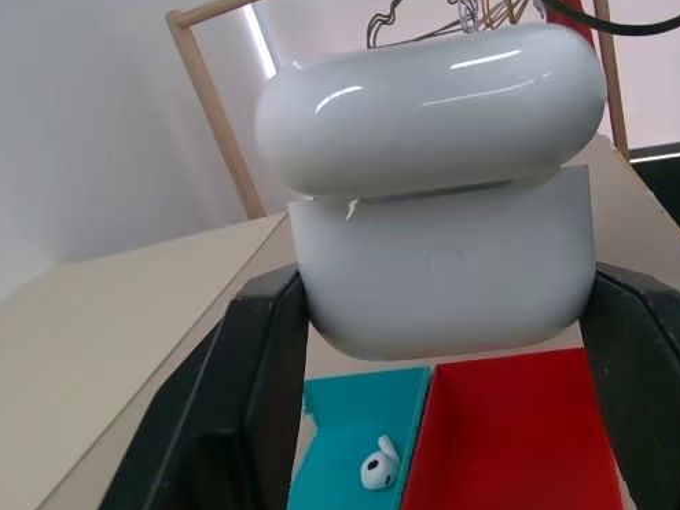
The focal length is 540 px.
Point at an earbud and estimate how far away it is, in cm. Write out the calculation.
Location: (379, 470)
Edges: (367, 489), (395, 448)
Apparent span = sqrt((395 - 367)^2 + (489 - 448)^2) = 50 px
Physical span ≈ 2.4 cm
Distance from the camera = focal length * physical span / apparent span = 540 * 2.4 / 50 = 25.9 cm
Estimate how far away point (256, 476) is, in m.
0.064
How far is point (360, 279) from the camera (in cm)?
8.7
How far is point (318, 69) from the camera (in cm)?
7.6
